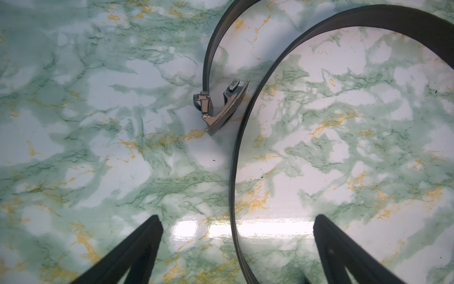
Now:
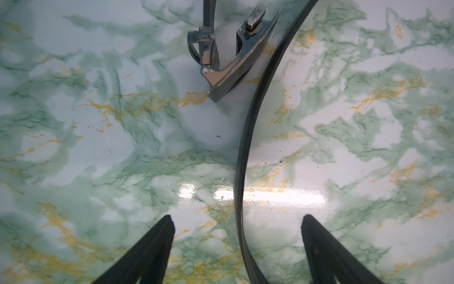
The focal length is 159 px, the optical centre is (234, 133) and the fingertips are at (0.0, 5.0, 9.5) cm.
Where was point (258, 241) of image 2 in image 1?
[249, 247]
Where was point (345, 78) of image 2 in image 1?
[301, 114]
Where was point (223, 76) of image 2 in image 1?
[216, 119]
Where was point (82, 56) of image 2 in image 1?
[118, 109]
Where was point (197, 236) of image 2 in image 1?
[198, 246]
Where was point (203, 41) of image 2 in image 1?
[203, 99]
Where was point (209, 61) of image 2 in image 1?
[207, 111]
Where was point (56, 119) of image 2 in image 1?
[94, 155]
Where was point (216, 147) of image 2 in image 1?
[212, 169]
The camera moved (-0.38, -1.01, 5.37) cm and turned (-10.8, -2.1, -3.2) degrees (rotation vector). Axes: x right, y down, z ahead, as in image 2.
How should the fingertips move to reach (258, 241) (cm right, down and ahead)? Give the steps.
In image 1: (249, 247)
Lens distortion: small
Corrected for the turn = (249, 247) rotated by (10.8, 2.1, 3.2) degrees = (248, 208)
Disparity in y = 208 - 241 = -33 px
Pixels from centre = 208 - 133 = 75 px
Depth = (focal length · move down - pixels from centre · move ahead) / disparity = (159 · (-1.01) - 75 · 5.37) / (-33) = (-160.59 - 402.75) / (-33) = -563.34 / (-33) = 17.1 cm
Right of the camera ≈ 2.6 cm
Down from the camera ≈ 10.9 cm
From the fingertips = (right, down, depth) - fingertips = (2.6, 10.9, 17.1) - (0.0, 5.0, 9.5) = (2.6, 5.9, 7.6) cm
Would the fingertips close on that exact spot? no
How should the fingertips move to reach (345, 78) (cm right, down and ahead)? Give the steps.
In image 1: (301, 114)
Lens distortion: small
Corrected for the turn = (301, 114) rotated by (10.8, 2.1, 3.2) degrees = (313, 86)
Disparity in x = 313 - 345 = -32 px
Pixels from centre = 313 - 234 = 79 px
Depth = (focal length · move right - pixels from centre · move ahead) / disparity = (159 · (-0.38) - 79 · 5.37) / (-32) = (-60.42 - 424.23) / (-32) = -484.65 / (-32) = 15.1 cm
Right of the camera ≈ 10.6 cm
Down from the camera ≈ -4.9 cm
From the fingertips = (right, down, depth) - fingertips = (10.6, -4.9, 15.1) - (0.0, 5.0, 9.5) = (10.6, -9.9, 5.6) cm
Would the fingertips close on that exact spot? no
